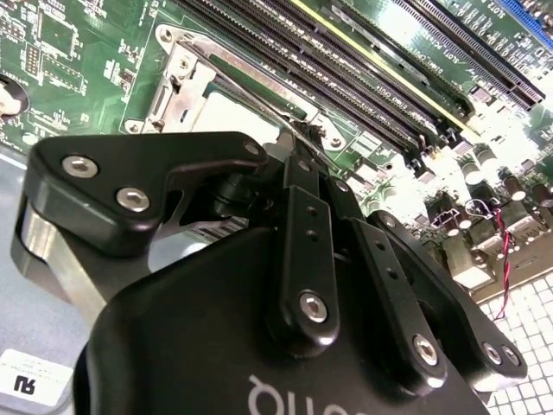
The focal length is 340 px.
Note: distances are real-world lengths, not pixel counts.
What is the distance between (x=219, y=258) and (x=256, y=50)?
0.11 metres

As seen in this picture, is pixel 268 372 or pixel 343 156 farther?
pixel 343 156

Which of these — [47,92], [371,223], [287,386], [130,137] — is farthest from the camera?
[47,92]

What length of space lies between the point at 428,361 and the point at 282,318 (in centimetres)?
3.3

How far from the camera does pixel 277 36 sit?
5.70 inches

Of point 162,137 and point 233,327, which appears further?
point 162,137

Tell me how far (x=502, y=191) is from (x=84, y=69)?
0.23 meters

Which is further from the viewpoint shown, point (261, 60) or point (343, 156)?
point (343, 156)

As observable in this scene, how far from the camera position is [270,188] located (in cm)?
12.1

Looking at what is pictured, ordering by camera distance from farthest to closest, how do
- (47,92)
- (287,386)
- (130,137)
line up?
1. (47,92)
2. (130,137)
3. (287,386)

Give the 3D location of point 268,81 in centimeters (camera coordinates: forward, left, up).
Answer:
(16.0, 0.3, 5.8)

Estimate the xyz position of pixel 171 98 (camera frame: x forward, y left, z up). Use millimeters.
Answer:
(168, 51, 53)

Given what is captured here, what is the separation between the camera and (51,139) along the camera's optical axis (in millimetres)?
76

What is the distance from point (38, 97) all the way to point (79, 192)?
156mm

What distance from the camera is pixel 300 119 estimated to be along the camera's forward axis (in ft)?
0.56

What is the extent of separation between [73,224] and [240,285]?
0.124 ft

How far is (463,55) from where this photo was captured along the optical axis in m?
0.13

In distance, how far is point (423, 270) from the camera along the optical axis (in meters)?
0.11

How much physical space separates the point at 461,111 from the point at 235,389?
141mm

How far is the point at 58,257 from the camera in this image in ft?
0.25

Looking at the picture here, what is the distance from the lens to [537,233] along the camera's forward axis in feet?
0.60

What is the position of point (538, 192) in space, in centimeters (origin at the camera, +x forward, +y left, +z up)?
(17.7, -13.8, 0.7)

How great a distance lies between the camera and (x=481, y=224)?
7.79 inches
